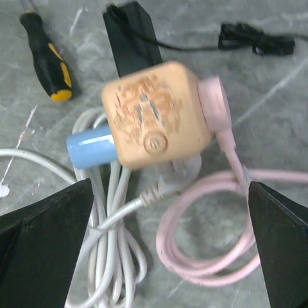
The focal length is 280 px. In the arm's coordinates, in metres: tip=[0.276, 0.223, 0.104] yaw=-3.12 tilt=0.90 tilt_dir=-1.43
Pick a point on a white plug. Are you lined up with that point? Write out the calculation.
White plug: pixel (184, 169)
Spot straight below the gripper: (184, 179)
Gap right in the image: about -0.001 m
Gap up in the image: about 0.007 m
Image right, in the arm's axes = (cos(yaw), sin(yaw)) = (cos(-3.12), sin(-3.12)) = (-1.000, -0.022)
Image up, in the arm's axes = (-sin(yaw), cos(yaw)) = (0.022, -1.000)
Move = gap right * image right + gap up * image up = -0.001 * (-1.000, -0.022) + 0.007 * (0.022, -1.000) = (0.001, -0.007) m
Target = tip + move = (0.276, 0.223) + (0.001, -0.007) = (0.277, 0.216) m
Length of the move = sqrt(0.001^2 + (-0.007)^2) = 0.007 m
Lined up (within 0.02 m)? 0.007 < 0.02, so yes
